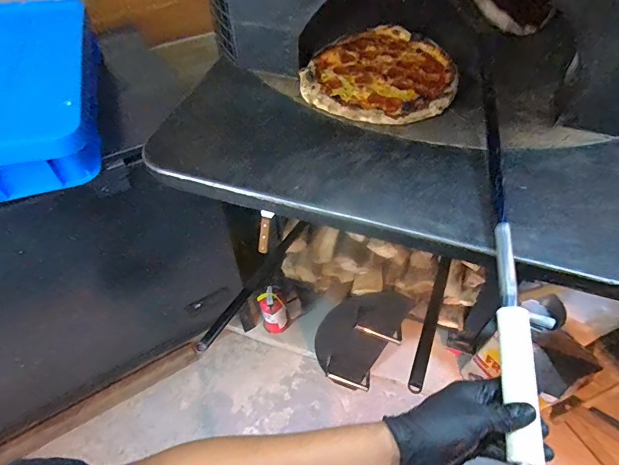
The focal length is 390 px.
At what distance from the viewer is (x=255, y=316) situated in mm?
1605

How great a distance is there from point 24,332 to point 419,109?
1.149 m

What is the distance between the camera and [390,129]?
0.658m

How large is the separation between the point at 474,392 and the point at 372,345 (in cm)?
106.6

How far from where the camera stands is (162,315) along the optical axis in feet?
4.180

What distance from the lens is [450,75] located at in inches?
28.19

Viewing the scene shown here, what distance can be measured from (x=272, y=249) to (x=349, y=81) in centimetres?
64.1

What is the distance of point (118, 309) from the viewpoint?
1.187m

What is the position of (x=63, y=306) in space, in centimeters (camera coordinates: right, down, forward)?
(-67.8, 20.4, 108.8)

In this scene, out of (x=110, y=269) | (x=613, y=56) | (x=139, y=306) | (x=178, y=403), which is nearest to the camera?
(x=613, y=56)

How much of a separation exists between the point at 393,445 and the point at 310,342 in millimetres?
1243

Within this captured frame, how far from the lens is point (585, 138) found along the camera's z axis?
65.0 cm

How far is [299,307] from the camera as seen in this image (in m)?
1.579

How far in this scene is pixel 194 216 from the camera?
3.705 feet

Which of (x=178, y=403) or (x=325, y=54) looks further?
(x=178, y=403)

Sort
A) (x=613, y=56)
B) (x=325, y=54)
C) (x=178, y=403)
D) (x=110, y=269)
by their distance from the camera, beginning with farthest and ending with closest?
1. (x=178, y=403)
2. (x=110, y=269)
3. (x=325, y=54)
4. (x=613, y=56)

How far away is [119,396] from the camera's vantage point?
1.479 m

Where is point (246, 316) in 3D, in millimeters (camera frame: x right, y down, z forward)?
(-246, 328, 1530)

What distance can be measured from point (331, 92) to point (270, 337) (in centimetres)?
116.8

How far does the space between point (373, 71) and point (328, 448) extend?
64.2cm

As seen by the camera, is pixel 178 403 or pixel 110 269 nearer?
pixel 110 269

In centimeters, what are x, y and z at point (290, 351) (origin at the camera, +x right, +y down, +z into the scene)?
(-7.8, 48.4, 160.4)

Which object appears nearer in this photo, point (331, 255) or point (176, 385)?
point (331, 255)
